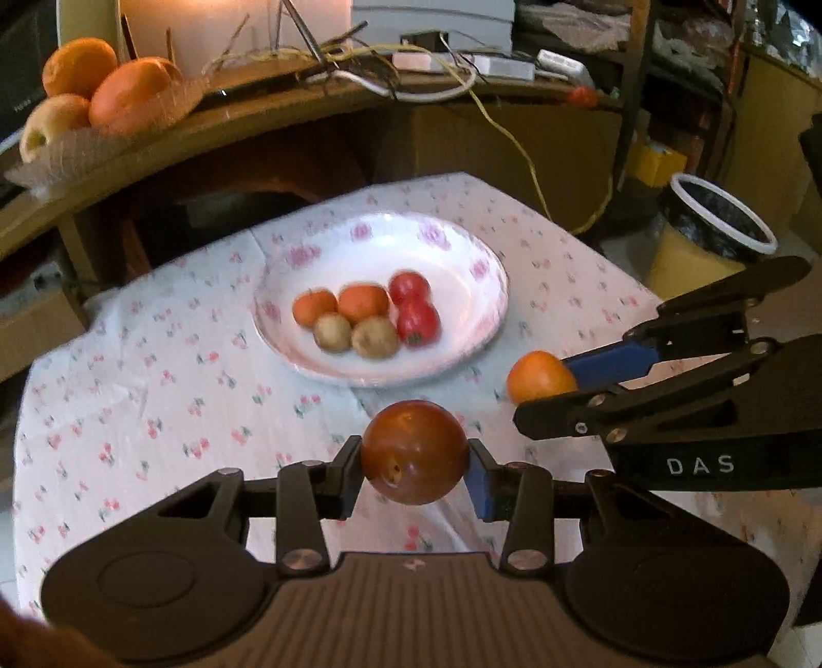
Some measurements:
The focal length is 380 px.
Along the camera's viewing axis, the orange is 17 cm out.
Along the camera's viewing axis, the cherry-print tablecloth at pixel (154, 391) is 24 cm out.
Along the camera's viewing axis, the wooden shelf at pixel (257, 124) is 29 cm out.
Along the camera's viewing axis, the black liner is 49 cm out.
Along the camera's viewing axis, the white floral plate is 29 cm out.
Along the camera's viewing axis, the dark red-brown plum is 13 cm out.
